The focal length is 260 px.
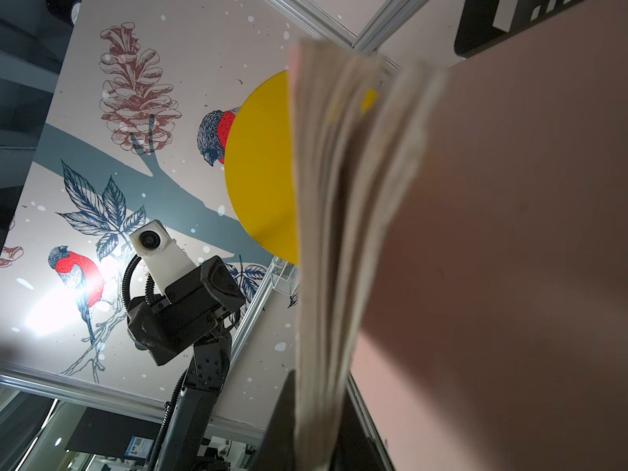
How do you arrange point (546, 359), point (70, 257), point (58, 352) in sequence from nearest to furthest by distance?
point (546, 359)
point (70, 257)
point (58, 352)

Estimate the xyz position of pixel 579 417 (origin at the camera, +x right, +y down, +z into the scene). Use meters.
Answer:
(0.068, 0.044, 0.069)

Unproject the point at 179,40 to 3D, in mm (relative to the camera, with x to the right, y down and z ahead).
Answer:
(-288, -392, 562)

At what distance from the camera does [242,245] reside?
2.306ft

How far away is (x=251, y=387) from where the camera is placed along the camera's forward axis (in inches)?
31.87

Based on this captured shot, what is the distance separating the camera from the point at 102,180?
1.979 feet

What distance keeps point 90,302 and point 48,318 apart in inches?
3.93

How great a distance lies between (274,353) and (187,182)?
0.511m

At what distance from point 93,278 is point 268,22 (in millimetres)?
702

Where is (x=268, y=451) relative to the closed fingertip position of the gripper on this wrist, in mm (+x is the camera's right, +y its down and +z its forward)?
(-9, -3, -33)

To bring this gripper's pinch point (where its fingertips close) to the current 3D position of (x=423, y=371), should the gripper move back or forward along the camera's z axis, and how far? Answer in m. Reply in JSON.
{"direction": "forward", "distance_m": 0.019}

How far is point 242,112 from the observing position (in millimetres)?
263

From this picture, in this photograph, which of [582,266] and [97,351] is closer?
[582,266]

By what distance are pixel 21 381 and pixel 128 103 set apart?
0.679 metres

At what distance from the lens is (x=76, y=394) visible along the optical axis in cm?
68.2

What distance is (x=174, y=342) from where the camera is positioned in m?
0.305

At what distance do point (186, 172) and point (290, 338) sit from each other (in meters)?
0.517

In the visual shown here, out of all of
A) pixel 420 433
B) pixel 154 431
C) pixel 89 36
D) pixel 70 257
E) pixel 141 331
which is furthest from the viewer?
pixel 154 431

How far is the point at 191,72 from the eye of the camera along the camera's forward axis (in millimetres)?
581

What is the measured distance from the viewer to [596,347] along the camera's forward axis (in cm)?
7.1

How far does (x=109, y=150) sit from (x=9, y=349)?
0.532 m

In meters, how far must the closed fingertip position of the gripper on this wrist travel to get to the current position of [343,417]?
0.026

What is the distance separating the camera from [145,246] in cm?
30.5

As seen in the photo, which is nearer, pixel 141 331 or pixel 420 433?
pixel 420 433

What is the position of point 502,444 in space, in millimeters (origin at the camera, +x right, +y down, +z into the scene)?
(57, 59, 80)

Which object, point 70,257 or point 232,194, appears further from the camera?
point 70,257

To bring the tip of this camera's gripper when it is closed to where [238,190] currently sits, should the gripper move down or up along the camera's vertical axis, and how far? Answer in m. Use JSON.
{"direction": "up", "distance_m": 0.094}
